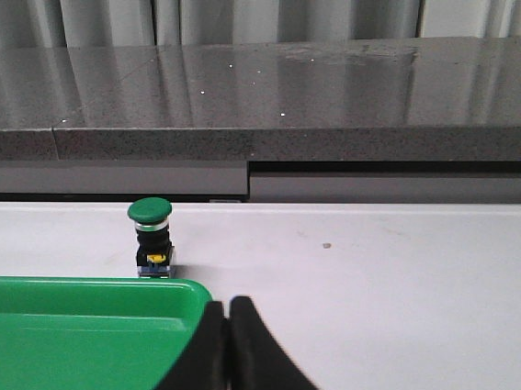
To center on the green cap, the arm must translate left.
The approach-axis offset between the TCP and the green cap is two hundred sixty-six millimetres.
